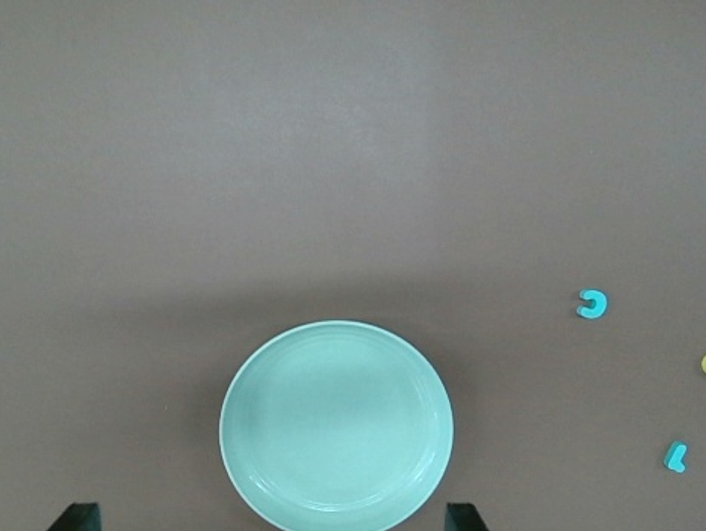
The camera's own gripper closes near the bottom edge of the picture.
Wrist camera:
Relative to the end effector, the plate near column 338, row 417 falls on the right.
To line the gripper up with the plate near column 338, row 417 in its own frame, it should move 3 centimeters right and 7 centimeters down.
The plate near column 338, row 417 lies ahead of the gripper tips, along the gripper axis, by 34 centimeters.
